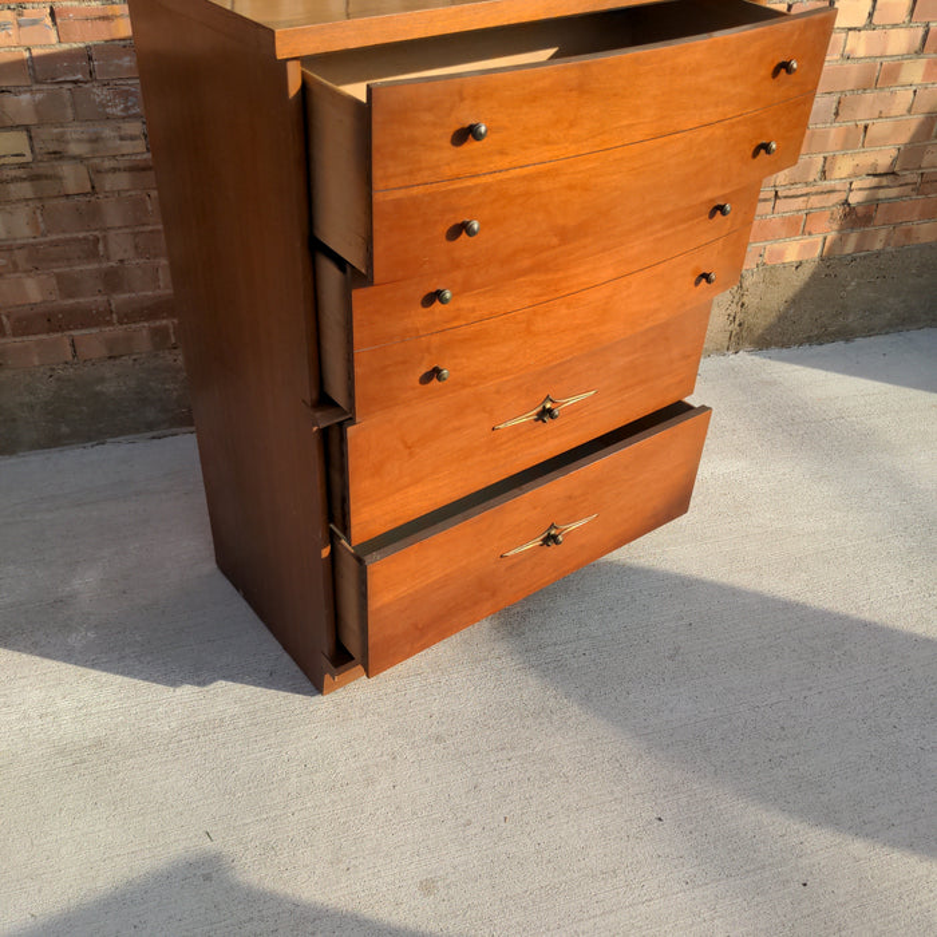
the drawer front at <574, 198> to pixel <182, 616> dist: 4 feet
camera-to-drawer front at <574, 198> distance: 8 feet
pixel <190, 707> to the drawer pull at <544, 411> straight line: 3 feet
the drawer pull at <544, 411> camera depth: 9 feet
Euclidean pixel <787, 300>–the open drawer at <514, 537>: 5 feet
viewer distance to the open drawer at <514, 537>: 9 feet
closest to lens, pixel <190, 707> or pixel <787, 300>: Pixel <190, 707>
